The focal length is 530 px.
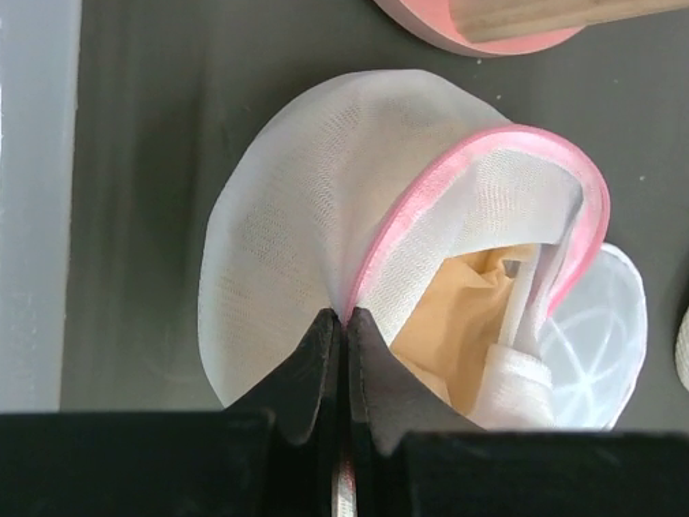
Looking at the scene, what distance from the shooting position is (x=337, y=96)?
0.17 meters

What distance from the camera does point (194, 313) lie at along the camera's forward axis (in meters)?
0.22

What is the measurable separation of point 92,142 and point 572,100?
0.24 metres

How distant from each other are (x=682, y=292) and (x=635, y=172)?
112mm

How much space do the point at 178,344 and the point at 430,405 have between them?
0.526ft

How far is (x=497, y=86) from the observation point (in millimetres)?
262

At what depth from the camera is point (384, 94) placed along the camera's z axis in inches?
6.96

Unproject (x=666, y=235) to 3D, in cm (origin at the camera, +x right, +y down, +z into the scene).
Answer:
(21.4, -1.5, 35.3)

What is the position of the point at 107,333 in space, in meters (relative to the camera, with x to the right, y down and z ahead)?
(-0.093, 0.029, 0.207)

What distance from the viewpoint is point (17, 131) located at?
90 millimetres

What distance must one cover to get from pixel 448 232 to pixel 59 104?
4.37 inches

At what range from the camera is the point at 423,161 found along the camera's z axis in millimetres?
161

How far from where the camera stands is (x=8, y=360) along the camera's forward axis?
9.7cm

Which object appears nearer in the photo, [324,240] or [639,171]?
[324,240]

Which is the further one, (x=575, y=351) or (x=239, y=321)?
(x=575, y=351)

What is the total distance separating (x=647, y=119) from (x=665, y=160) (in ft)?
0.11

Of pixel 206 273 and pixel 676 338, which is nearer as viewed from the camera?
pixel 206 273

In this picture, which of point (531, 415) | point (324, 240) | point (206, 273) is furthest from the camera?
point (531, 415)

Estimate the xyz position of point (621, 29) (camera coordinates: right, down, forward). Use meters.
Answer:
(0.153, -0.127, 0.292)

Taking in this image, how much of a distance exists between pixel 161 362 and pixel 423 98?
0.15 metres

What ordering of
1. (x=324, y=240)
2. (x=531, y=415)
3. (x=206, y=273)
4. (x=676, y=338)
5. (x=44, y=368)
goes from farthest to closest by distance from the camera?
(x=676, y=338) > (x=531, y=415) > (x=206, y=273) > (x=324, y=240) > (x=44, y=368)

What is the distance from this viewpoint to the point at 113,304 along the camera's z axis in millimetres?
205

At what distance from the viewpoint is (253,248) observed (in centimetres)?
16.0
